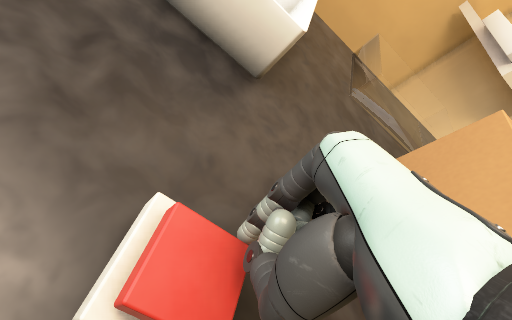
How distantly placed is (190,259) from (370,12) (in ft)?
6.065

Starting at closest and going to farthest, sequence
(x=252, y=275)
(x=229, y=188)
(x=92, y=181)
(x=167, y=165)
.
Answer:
(x=252, y=275), (x=92, y=181), (x=167, y=165), (x=229, y=188)

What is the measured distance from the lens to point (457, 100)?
139.6cm

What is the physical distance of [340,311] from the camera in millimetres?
292

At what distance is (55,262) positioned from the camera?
17.0cm

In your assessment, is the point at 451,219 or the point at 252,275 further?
the point at 252,275

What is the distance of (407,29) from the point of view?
1640 mm

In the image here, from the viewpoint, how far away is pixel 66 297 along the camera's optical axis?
0.166 meters

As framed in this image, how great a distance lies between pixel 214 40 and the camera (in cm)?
35.4

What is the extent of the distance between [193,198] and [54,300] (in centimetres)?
11.3

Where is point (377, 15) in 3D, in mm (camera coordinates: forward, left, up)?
(1629, -689, 820)

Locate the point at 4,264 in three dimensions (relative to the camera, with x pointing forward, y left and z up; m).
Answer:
(0.157, 0.137, -0.057)

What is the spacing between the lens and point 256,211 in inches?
7.04

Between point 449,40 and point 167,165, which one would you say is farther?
point 449,40

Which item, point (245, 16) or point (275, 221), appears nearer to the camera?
point (275, 221)

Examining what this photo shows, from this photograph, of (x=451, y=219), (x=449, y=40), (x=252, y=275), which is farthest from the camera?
(x=449, y=40)

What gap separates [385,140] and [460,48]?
1496 mm

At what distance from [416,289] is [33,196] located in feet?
0.680

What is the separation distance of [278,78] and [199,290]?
0.328 metres

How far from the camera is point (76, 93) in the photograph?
22.3cm

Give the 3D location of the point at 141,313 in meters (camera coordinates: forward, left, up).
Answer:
(0.136, 0.054, -0.073)

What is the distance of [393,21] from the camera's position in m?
1.630

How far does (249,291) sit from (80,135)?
18.0 centimetres
